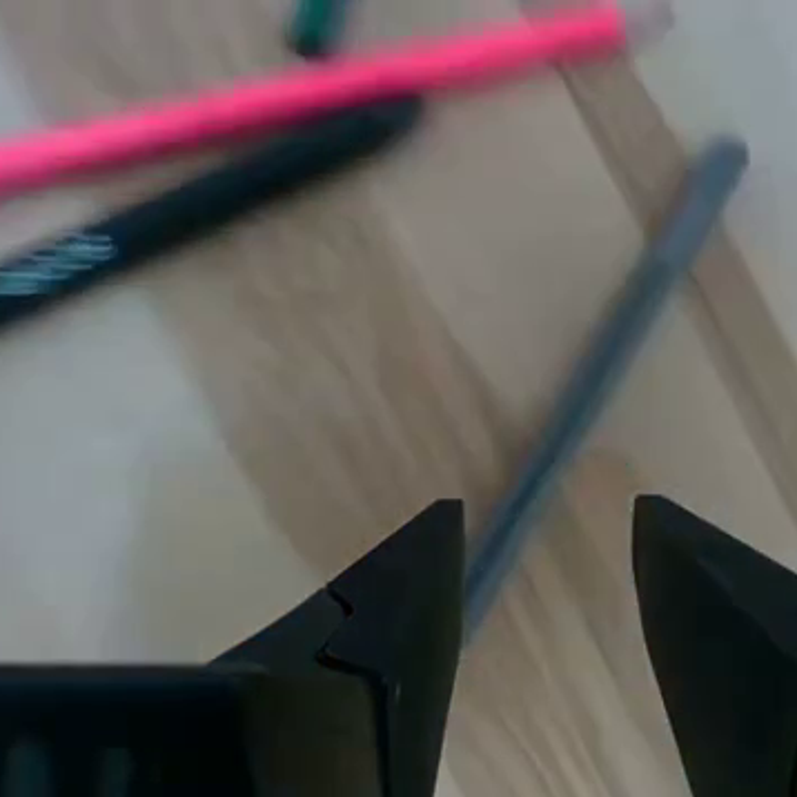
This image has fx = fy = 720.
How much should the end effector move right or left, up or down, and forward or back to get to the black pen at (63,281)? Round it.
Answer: It's 3 inches left, 1 inch up and 1 inch forward.
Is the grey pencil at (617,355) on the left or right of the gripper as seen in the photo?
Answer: Right, no doubt.
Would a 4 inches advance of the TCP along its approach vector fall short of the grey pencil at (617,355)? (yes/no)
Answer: no
